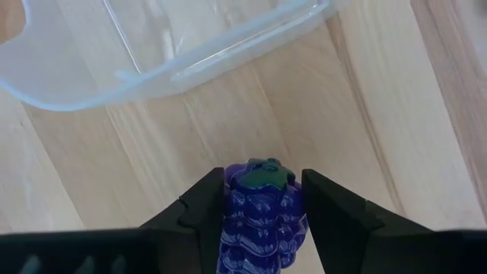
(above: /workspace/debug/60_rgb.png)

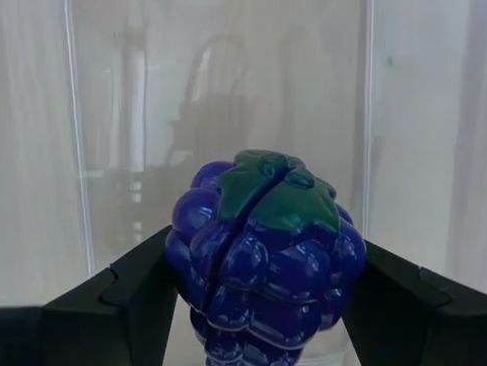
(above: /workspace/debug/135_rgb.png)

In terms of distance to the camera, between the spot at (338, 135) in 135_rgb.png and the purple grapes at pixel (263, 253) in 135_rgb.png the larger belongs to the spot at (338, 135) in 135_rgb.png.
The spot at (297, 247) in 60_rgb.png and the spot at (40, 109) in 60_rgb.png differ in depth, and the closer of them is the spot at (297, 247) in 60_rgb.png.
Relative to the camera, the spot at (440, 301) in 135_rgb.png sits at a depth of 6.2 centimeters.
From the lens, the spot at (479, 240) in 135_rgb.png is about 14.9 centimeters away.
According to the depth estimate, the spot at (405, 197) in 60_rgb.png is 14.5 centimeters from the camera.
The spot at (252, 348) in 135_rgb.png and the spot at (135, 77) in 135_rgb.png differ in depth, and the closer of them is the spot at (252, 348) in 135_rgb.png.
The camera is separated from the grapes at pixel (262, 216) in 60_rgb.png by 9.5 centimeters.
